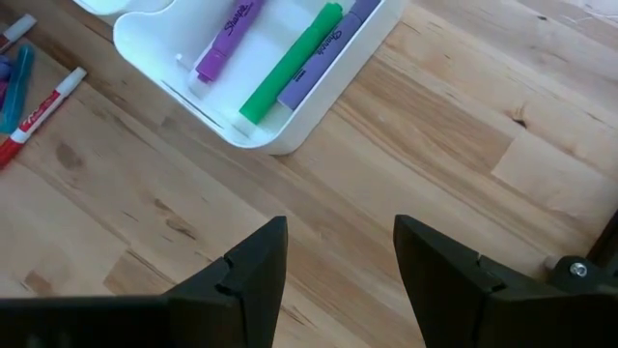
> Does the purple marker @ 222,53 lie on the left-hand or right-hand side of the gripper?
Confirmed: left.
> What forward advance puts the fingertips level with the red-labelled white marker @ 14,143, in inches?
7.2 in in the pointing direction.
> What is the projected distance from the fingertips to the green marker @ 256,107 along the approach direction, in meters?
About 0.160 m.
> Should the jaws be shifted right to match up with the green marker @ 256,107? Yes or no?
no
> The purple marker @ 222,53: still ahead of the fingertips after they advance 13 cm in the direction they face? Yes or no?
yes
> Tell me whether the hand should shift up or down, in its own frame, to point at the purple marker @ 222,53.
It's up.
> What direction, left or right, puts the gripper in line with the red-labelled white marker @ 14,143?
My answer: left.
